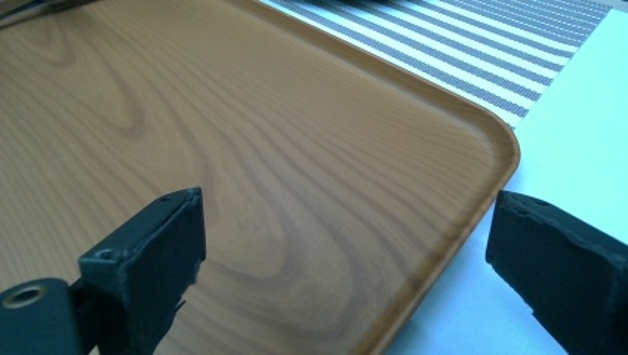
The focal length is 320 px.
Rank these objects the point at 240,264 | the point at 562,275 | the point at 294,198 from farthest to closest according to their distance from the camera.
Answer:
the point at 294,198, the point at 240,264, the point at 562,275

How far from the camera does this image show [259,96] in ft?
0.670

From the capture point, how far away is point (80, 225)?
0.480ft

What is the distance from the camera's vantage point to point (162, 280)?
0.221 ft

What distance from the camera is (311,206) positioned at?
0.154 metres

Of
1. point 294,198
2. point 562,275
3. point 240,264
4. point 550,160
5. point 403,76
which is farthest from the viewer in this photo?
point 403,76

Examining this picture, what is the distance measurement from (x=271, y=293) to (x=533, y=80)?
22.8 centimetres

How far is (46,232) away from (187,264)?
111mm

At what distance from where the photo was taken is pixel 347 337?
117 mm

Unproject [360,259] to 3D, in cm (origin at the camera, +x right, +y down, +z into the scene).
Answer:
(2.0, 3.5, 13.7)

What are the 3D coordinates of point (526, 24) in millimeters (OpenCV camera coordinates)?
(184, -132, 276)

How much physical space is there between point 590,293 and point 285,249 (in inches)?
4.03

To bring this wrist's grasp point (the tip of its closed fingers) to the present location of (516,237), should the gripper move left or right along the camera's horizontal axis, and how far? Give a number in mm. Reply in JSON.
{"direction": "right", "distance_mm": 42}

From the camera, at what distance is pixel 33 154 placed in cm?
17.3

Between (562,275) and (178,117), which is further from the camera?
(178,117)

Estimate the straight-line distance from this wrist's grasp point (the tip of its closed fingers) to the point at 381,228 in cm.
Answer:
4.4

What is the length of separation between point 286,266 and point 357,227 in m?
0.037

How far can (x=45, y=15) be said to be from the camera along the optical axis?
10.63 inches

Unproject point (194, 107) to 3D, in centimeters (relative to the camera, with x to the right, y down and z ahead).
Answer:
(-7.3, -4.3, 19.8)

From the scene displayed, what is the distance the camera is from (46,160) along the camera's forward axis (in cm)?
17.0

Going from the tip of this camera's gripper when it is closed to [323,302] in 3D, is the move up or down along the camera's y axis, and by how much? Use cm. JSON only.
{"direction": "down", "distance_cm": 4.2}

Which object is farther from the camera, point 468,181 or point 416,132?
point 416,132

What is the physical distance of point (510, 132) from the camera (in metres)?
0.172

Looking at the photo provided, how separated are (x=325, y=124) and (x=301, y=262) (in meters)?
0.086

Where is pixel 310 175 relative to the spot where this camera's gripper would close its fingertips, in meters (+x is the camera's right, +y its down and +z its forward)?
(-0.010, -0.008, 0.053)

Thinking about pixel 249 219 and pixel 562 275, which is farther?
pixel 249 219

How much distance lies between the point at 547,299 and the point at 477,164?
0.109 meters
